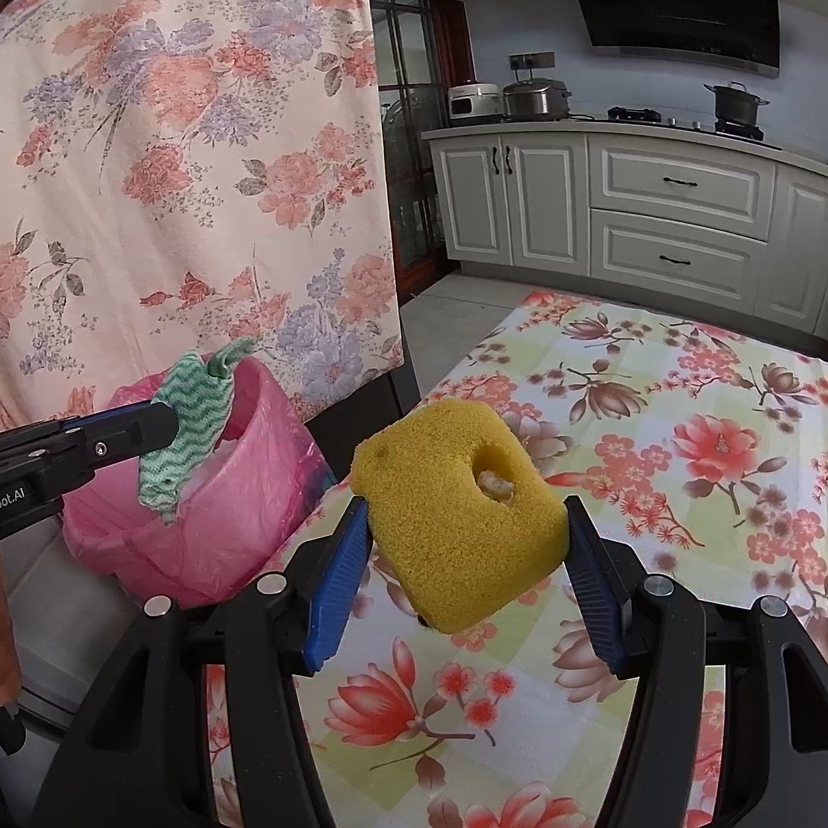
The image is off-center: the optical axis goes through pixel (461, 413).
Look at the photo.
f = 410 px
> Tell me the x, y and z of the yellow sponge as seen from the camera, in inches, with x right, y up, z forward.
(0.0, -1.5, 4.1)
